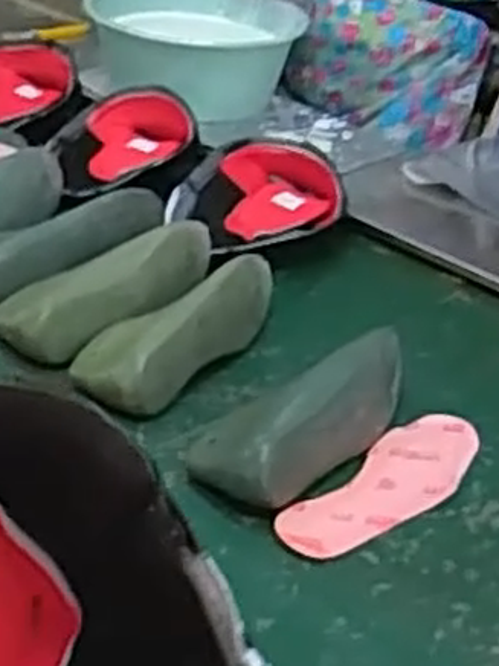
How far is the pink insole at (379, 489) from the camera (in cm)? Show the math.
Opposite edges: (278, 539), (477, 434)
Physical size ~ 18.7 cm
Apparent size = sqrt((477 - 278)**2 + (539 - 434)**2) = 225 px
Focal length ~ 1100 px
Depth = focal length * physical size / apparent size = 1100 * 18.7 / 225 = 91.4 cm
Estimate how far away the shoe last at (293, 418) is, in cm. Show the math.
Opposite edges: (187, 472), (400, 347)
Physical size ~ 20.8 cm
Apparent size = sqrt((400 - 187)**2 + (472 - 347)**2) = 247 px
Depth = focal length * physical size / apparent size = 1100 * 20.8 / 247 = 92.6 cm
